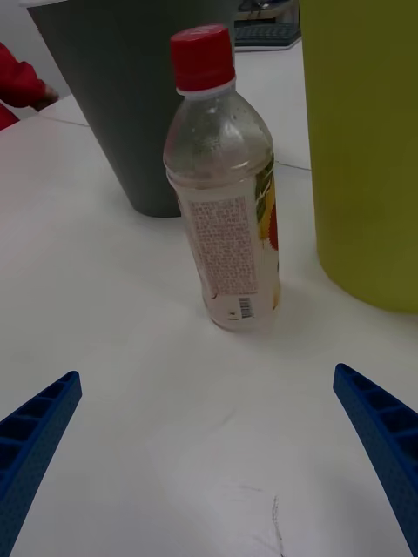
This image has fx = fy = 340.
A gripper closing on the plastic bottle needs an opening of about 63 millimetres.
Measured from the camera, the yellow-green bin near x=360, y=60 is 167 millimetres away.
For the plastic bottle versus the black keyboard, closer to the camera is the plastic bottle.
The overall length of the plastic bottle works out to 211 millimetres.
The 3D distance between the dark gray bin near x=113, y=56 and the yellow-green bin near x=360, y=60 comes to 212 millimetres.
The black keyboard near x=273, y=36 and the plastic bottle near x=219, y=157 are 848 millimetres apart.
